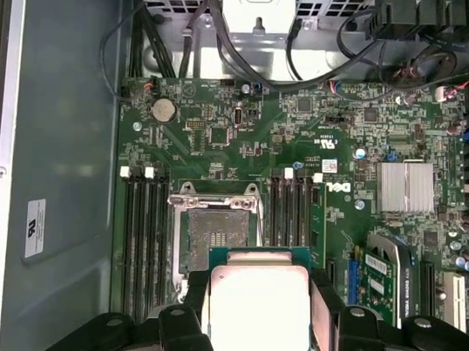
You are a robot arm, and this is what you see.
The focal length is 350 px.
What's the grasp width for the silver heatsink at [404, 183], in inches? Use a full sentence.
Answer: Measured across, the silver heatsink at [404, 183] comes to 1.8 inches.
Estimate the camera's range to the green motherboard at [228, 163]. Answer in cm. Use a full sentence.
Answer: From the viewpoint of this photo, the green motherboard at [228, 163] is 30.0 centimetres away.
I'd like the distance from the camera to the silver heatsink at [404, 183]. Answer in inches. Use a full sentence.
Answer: Looking through the camera, the silver heatsink at [404, 183] is about 11.4 inches away.
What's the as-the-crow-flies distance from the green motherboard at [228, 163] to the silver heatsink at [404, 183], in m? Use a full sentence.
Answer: Measured in 3D, the distance from the green motherboard at [228, 163] to the silver heatsink at [404, 183] is 0.149 metres.
